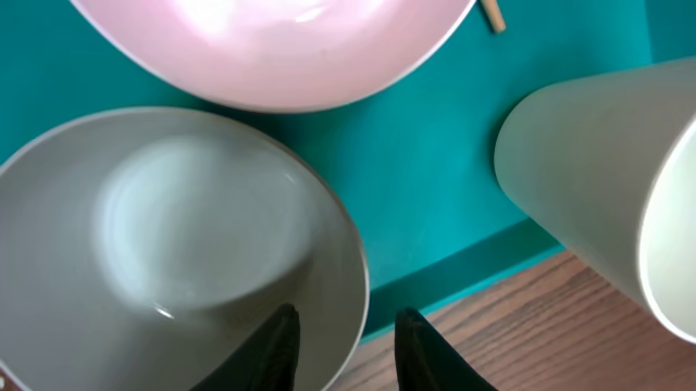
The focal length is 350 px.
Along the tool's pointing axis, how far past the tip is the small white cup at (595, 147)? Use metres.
0.020m forward.

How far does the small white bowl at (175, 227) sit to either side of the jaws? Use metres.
It's 0.070m left.

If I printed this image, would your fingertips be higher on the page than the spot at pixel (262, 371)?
Yes.

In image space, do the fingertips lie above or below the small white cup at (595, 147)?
The fingertips appear below the small white cup at (595, 147) in the image.

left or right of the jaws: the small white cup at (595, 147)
Right.

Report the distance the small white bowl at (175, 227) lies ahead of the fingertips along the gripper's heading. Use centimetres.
5.2cm in the pointing direction.

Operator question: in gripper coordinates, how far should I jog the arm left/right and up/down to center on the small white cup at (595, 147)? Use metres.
It's 0.067m right and 0.043m up in the gripper's frame.

